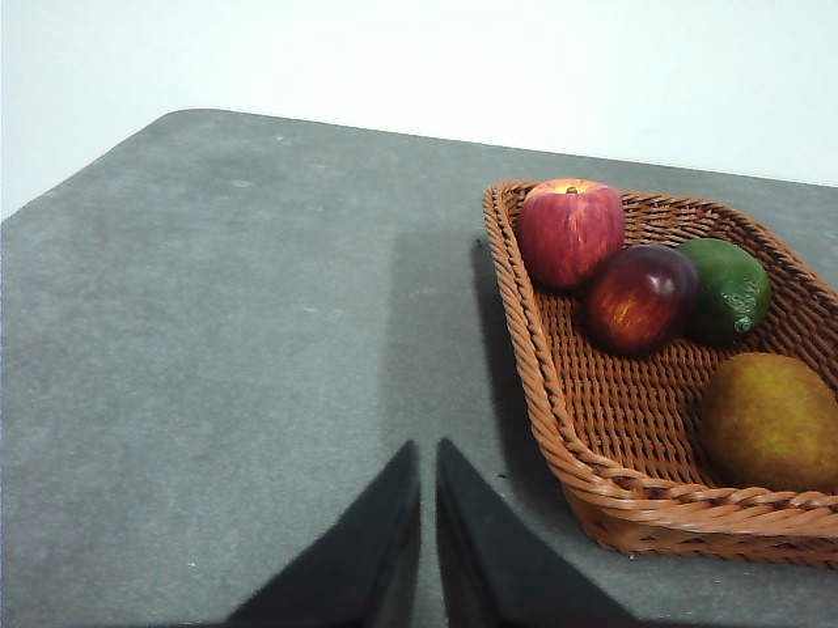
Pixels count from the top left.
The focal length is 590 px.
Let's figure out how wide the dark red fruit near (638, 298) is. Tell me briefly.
Close to 0.056 metres.

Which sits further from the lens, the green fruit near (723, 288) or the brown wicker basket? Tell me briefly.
The green fruit is the farther one.

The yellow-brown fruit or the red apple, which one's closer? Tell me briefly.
The yellow-brown fruit is nearer the lens.

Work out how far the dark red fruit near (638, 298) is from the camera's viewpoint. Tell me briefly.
The depth is 0.322 metres.

